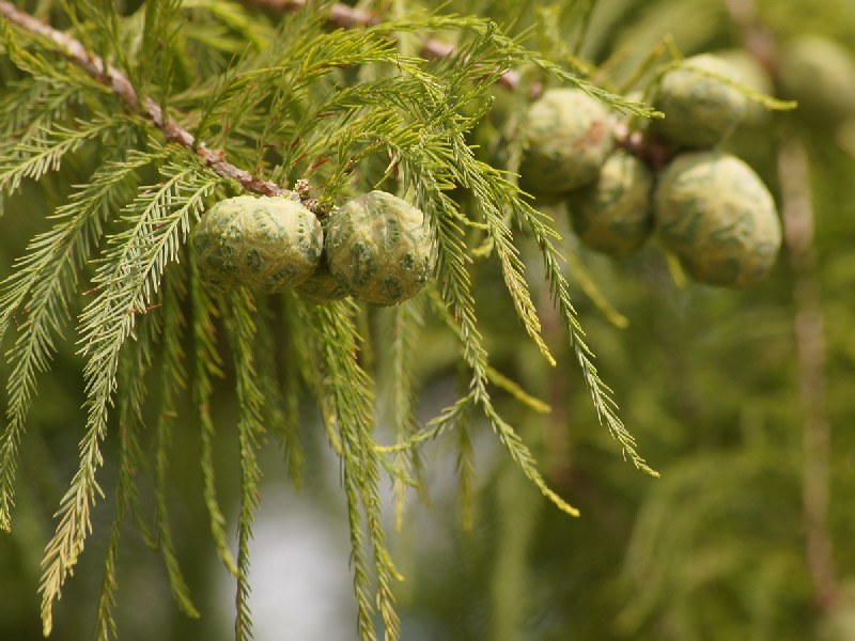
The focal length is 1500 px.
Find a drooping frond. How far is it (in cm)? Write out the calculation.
Pixel: (167, 423)
Opposite edges: (173, 269), (180, 606)
Span in the image = sqrt((180 - 173)^2 + (606 - 269)^2) = 337 px
Actual span: about 6.9 cm
Depth = focal length * actual span / span in the image = 1500 * 6.9 / 337 = 30.7 cm
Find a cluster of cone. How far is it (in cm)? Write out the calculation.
Pixel: (670, 193)
Opposite edges: (529, 121), (779, 225)
Span in the image = sqrt((779 - 529)^2 + (225 - 121)^2) = 271 px
Actual span: about 6.1 cm
Depth = focal length * actual span / span in the image = 1500 * 6.1 / 271 = 33.8 cm
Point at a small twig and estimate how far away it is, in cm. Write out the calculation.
Pixel: (810, 370)
Opposite edges: (794, 139), (826, 607)
Span in the image = sqrt((826 - 794)^2 + (607 - 139)^2) = 469 px
Actual span: about 15.5 cm
Depth = focal length * actual span / span in the image = 1500 * 15.5 / 469 = 49.6 cm
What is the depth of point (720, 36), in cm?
54.0
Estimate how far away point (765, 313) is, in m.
0.520
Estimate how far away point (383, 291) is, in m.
0.275
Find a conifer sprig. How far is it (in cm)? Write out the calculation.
Pixel: (107, 342)
Opposite edges: (46, 634), (171, 162)
Span in the image = sqrt((171 - 46)^2 + (634 - 162)^2) = 488 px
Actual span: about 8.6 cm
Depth = focal length * actual span / span in the image = 1500 * 8.6 / 488 = 26.4 cm
